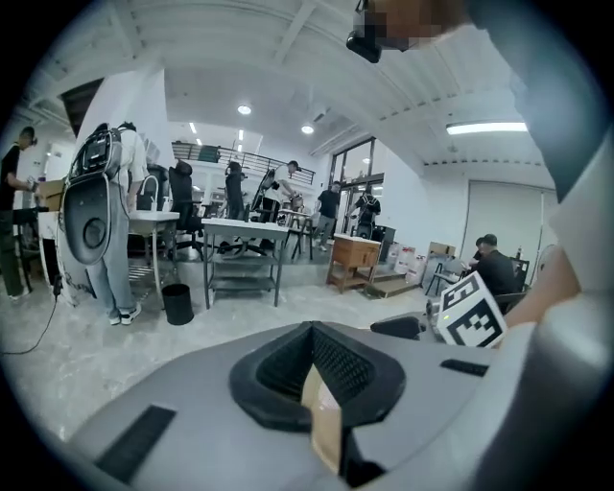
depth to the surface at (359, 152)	5.1 m
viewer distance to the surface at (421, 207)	3.0 m
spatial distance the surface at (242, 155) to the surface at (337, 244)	7.0 m
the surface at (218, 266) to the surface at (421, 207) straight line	4.2 m
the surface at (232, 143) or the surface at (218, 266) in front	the surface at (218, 266)
